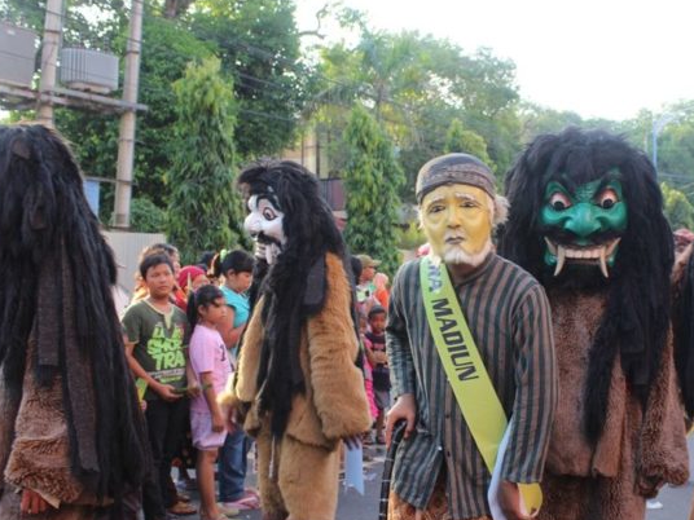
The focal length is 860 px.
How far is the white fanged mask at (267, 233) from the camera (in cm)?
443.0
